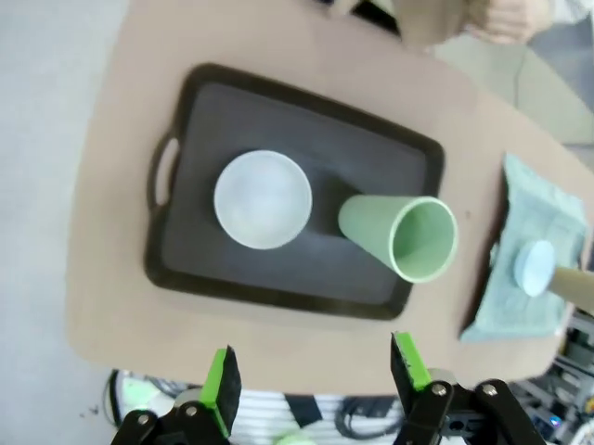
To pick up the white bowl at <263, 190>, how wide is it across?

~12.6 cm

